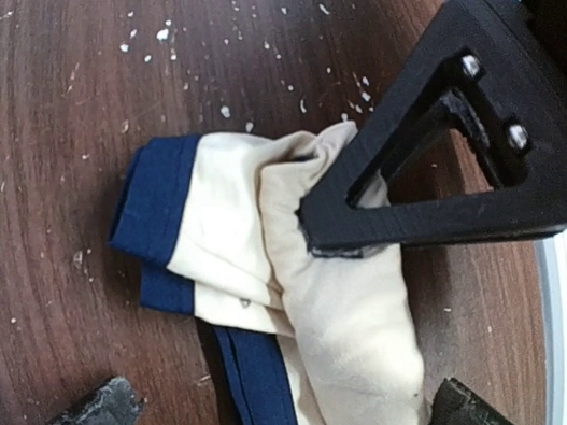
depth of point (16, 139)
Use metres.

0.096

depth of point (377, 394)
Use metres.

0.090

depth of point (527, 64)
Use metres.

0.067

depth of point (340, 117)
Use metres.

0.140

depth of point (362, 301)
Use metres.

0.096

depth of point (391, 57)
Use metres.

0.158

